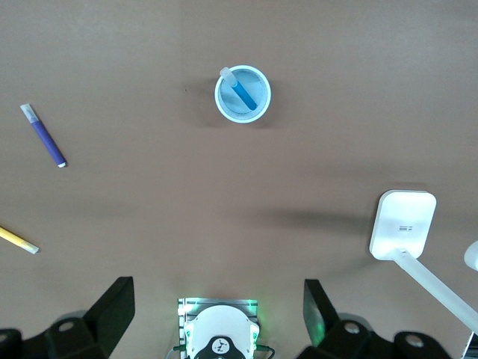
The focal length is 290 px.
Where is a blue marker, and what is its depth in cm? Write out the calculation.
Location: (42, 132)
Edges: (25, 105), (63, 166)
Apparent size = √((63 - 25)² + (166 - 105)²) = 72 px
Physical size ≈ 13.3 cm
Depth = focal length × physical size / apparent size = 290 × 13.3 / 72 = 53.6 cm
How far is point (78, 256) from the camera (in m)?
0.666
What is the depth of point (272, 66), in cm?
54.1
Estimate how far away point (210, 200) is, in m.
0.626
